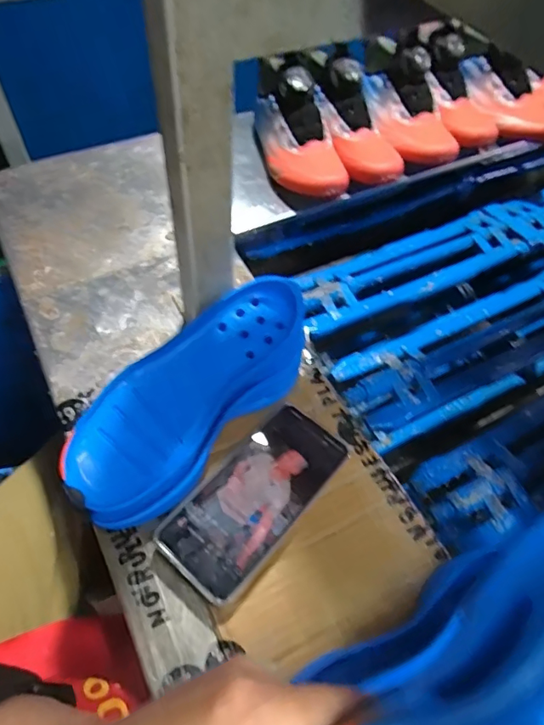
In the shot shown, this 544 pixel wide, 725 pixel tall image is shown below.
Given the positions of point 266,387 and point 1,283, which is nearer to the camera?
point 266,387

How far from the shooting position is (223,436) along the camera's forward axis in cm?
43.4

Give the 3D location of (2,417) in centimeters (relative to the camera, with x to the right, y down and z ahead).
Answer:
(-48.9, 9.9, 88.7)

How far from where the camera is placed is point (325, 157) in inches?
23.53

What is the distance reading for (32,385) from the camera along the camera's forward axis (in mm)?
844

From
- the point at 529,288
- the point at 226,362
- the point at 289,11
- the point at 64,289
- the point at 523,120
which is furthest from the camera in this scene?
the point at 523,120

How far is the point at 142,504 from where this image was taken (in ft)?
1.197

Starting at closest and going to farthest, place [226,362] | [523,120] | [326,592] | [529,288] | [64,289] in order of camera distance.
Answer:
[326,592] → [226,362] → [64,289] → [529,288] → [523,120]

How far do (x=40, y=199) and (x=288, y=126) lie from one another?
321 mm

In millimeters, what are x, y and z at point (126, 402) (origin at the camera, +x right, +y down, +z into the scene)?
(-118, 33, 397)

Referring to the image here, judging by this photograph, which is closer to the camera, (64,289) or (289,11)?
(289,11)

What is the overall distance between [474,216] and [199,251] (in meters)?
0.477

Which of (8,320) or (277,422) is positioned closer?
(277,422)

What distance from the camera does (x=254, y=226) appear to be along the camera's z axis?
1.988ft

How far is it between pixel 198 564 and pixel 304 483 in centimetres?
10.4

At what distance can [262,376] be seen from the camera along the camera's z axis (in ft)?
1.376

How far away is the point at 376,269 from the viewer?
64.2 cm

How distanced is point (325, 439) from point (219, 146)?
0.247 metres

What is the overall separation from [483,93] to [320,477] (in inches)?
24.52

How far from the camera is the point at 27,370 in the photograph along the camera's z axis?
81.3cm

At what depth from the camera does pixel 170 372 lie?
0.409 m

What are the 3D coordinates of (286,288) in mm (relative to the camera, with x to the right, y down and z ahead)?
(13, -64, 423)

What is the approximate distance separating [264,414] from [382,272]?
29.9 cm
